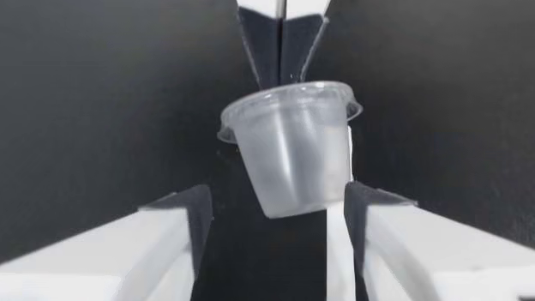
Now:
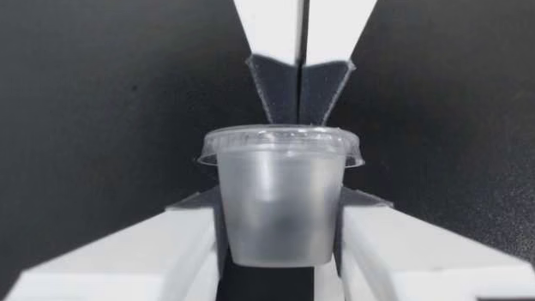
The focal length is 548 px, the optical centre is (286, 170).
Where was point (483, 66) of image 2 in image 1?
[475, 67]
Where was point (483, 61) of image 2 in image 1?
[475, 62]
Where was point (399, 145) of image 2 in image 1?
[399, 136]
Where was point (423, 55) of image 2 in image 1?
[421, 57]
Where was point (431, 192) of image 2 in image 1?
[429, 177]
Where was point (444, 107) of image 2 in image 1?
[440, 103]
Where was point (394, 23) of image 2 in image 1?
[394, 29]
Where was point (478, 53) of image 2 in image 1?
[471, 55]
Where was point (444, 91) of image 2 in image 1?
[440, 88]
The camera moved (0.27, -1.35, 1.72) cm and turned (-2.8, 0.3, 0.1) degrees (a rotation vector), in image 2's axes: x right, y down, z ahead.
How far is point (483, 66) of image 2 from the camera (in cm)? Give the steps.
Match in image 1: (475, 67)
Lens distortion: small
Corrected for the turn = (475, 67) rotated by (2.8, -0.3, -0.1) degrees = (474, 39)
Shift in y = 39 - 66 = -27 px
Pixels from centre = 39 - 170 = -131 px
Depth = (focal length * move down - pixels from centre * move ahead) / shift = (548 * (-1.35) - (-131) * 1.72) / (-27) = (-739.8 - (-225.32)) / (-27) = -514.48 / (-27) = 19.1 cm
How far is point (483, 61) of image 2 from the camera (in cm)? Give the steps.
Match in image 1: (475, 62)
Lens distortion: small
Corrected for the turn = (475, 62) rotated by (2.8, -0.3, -0.1) degrees = (474, 34)
Shift in y = 34 - 61 = -27 px
Pixels from centre = 34 - 170 = -136 px
Depth = (focal length * move down - pixels from centre * move ahead) / shift = (548 * (-1.35) - (-136) * 1.72) / (-27) = (-739.8 - (-233.92)) / (-27) = -505.88 / (-27) = 18.7 cm
